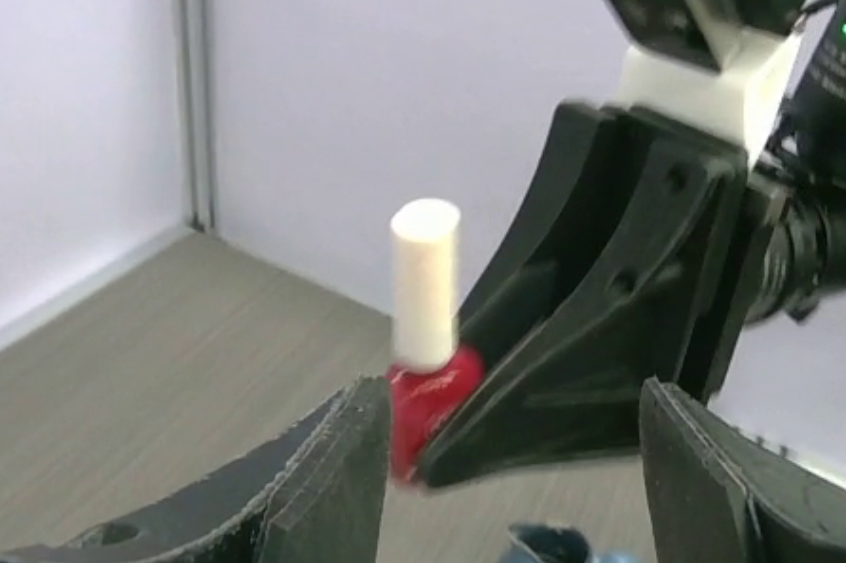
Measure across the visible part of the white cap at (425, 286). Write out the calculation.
True span ≈ 1.6 cm
Edges: (395, 286), (456, 286)
Span in pixels = 456 - 395 = 61 px
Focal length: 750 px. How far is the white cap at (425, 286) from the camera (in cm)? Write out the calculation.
Distance from the camera = focal length × true span / span in pixels = 750 × 1.6 / 61 = 19.7 cm
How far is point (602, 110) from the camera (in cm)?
24.3
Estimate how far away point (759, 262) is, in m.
0.229
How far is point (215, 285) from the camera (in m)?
0.878
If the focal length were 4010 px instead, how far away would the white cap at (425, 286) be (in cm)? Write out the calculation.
Distance from the camera = focal length × true span / span in pixels = 4010 × 1.6 / 61 = 105.2 cm
